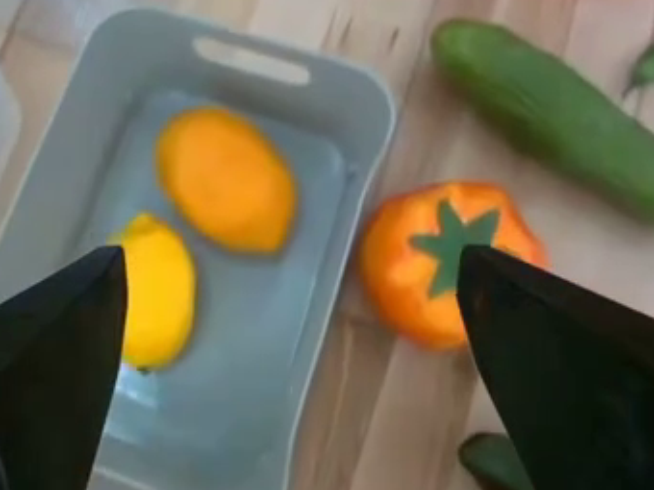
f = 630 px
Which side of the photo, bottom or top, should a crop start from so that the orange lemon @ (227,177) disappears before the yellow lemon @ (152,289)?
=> top
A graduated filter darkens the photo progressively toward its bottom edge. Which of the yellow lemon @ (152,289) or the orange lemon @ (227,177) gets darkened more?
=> the yellow lemon
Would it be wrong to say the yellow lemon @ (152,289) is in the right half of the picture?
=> yes
